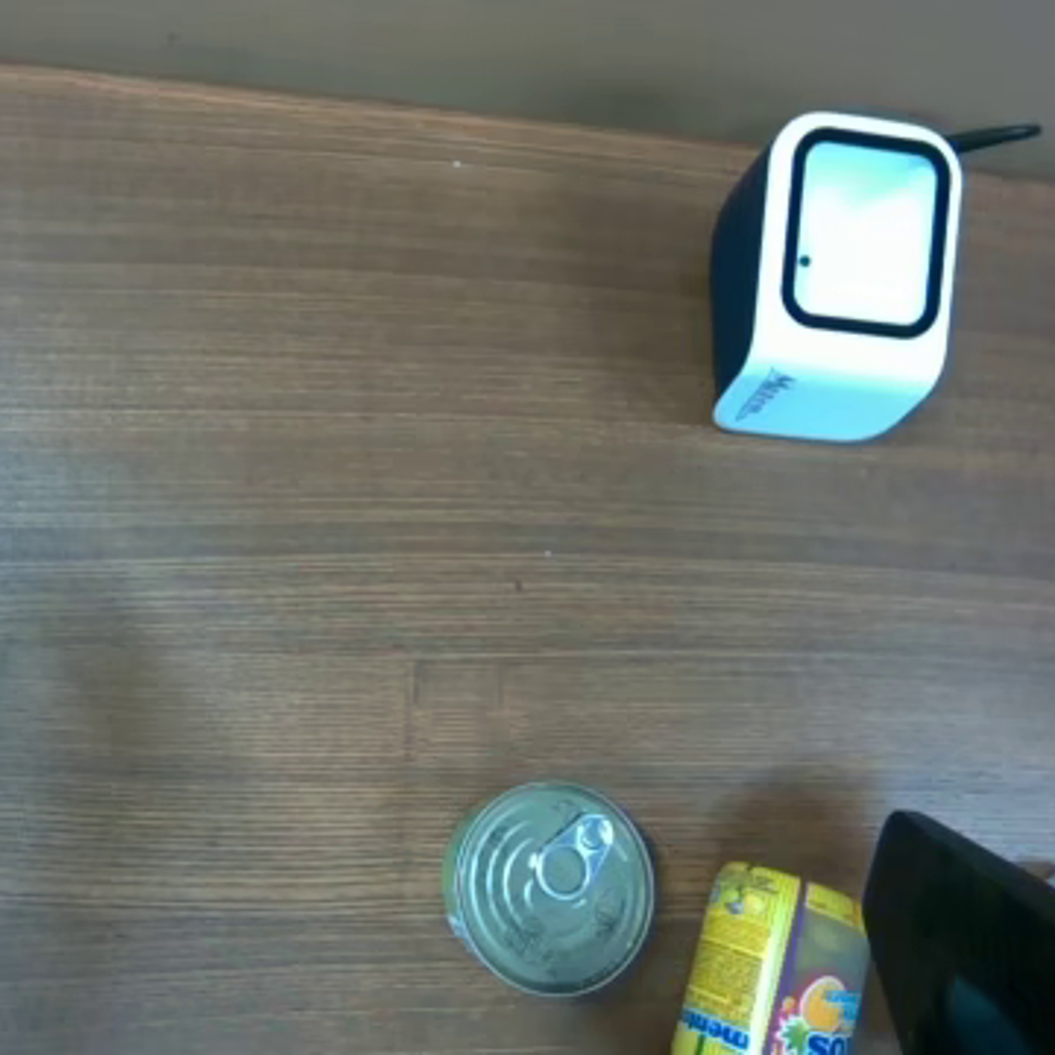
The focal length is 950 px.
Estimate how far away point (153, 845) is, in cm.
36.6
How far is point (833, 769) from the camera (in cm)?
40.9
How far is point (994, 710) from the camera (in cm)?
42.7
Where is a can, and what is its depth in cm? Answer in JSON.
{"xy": [546, 860], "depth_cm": 35.2}
